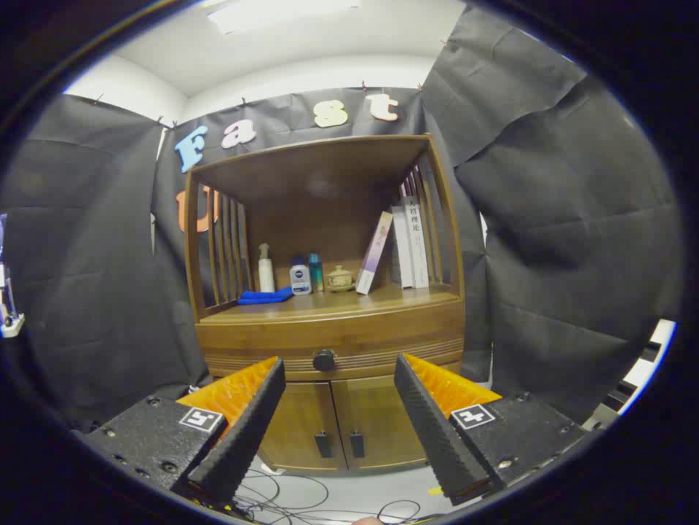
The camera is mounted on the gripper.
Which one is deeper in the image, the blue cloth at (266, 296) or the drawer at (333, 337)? It would be the blue cloth.
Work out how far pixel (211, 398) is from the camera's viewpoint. About 77 millimetres.
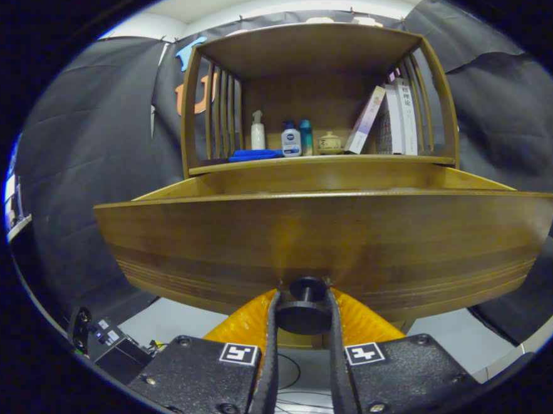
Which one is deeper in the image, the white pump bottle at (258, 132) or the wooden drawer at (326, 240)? It would be the white pump bottle.
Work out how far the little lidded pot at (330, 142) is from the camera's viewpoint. About 556 millimetres.
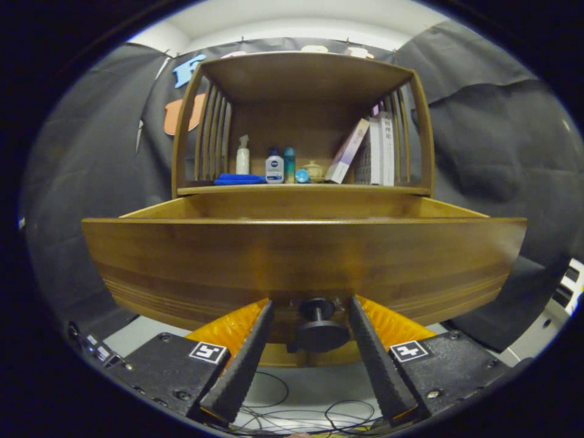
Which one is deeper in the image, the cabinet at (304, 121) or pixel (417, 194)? It would be the cabinet at (304, 121).
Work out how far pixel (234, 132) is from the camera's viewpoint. About 631 millimetres.
